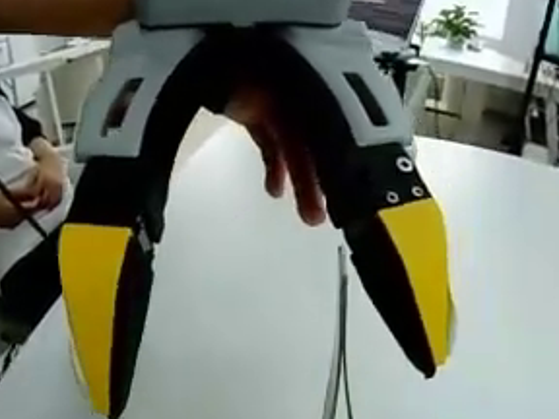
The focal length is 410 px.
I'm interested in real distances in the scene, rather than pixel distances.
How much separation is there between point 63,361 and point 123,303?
190 millimetres

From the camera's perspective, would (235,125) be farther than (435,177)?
Yes

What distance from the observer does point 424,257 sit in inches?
4.22

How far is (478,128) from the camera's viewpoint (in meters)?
2.469

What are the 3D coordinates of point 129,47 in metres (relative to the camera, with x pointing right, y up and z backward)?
(-0.054, 0.059, -0.131)

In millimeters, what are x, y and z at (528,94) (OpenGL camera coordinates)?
(1050, 564, -1520)

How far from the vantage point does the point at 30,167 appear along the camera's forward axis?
75.9cm

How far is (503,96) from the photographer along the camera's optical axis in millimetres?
2263

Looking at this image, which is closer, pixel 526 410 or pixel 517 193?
pixel 526 410

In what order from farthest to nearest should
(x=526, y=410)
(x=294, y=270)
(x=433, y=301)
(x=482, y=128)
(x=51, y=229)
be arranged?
(x=482, y=128) > (x=51, y=229) > (x=294, y=270) > (x=526, y=410) > (x=433, y=301)

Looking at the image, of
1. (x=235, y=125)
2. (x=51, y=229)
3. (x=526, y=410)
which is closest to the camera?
(x=526, y=410)

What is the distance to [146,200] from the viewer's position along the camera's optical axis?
111 millimetres

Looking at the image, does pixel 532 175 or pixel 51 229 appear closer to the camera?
pixel 532 175

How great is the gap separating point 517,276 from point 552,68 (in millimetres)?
1856

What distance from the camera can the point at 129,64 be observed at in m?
0.127

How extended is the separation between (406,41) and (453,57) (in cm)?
163.7

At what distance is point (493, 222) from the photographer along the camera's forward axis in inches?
15.50

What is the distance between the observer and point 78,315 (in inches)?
3.58

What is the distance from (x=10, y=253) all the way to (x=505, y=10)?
4.147 metres

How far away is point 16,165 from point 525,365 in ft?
3.036

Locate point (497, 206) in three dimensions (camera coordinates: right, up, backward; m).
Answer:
(0.249, 0.012, -0.427)

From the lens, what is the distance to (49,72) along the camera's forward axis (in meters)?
2.412

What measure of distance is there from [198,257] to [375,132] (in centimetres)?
23.7
